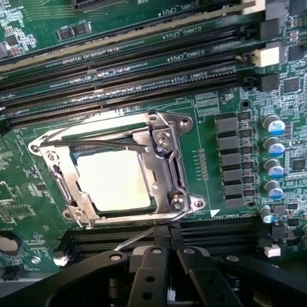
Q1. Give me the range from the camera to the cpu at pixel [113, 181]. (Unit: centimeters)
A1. 15.4 cm

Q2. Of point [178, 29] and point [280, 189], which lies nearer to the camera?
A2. point [178, 29]

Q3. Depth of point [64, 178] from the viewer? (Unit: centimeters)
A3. 15.8 cm

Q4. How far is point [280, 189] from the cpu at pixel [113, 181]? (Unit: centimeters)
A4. 9.7 cm

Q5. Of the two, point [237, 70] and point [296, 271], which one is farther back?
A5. point [296, 271]

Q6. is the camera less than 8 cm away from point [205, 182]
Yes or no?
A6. no

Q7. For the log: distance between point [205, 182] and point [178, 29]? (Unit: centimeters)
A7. 8.7 cm

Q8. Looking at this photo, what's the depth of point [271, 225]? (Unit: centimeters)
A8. 16.2 cm

